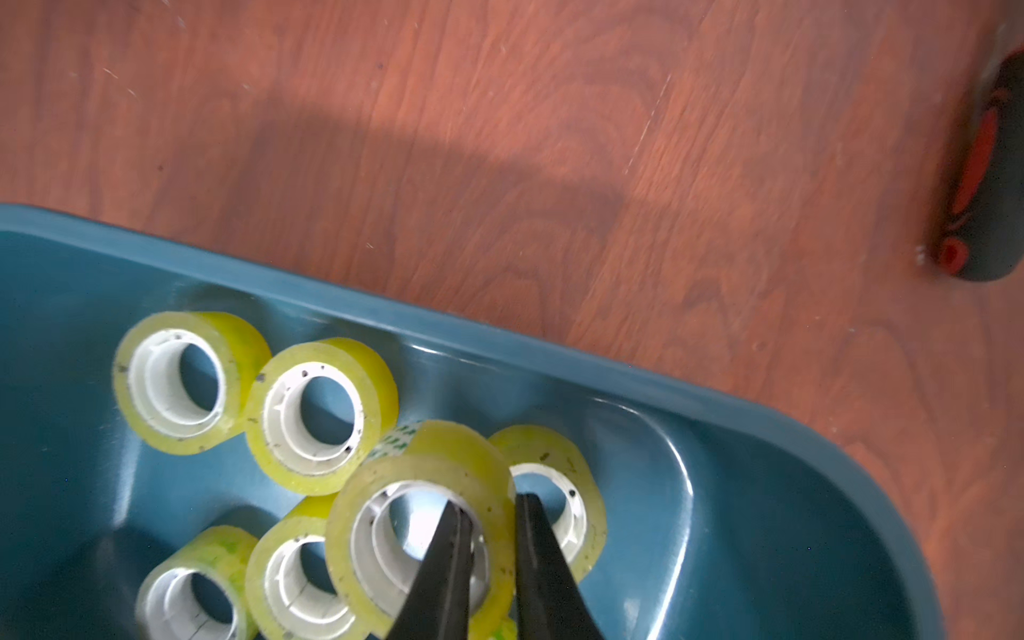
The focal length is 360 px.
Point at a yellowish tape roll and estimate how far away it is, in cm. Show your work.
Location: (179, 428)
Edges: (117, 352), (246, 401)
Size in the image = sqrt((246 - 117)^2 + (401 - 352)^2) = 138 px
Real size ≈ 4.8 cm
Depth = focal length * real size / size in the image = 360 * 4.8 / 138 = 12.5 cm
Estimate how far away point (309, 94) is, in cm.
13.6
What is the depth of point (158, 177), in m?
0.140
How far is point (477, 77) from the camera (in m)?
0.133
